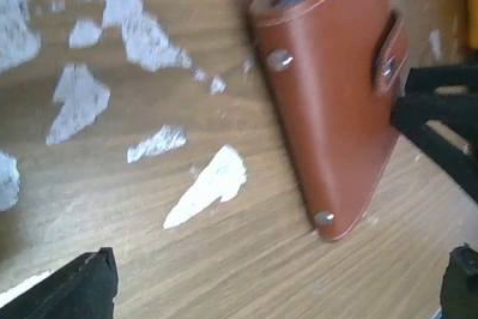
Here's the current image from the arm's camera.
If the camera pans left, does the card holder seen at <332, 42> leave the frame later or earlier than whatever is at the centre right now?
earlier
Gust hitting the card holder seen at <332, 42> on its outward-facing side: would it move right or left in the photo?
left
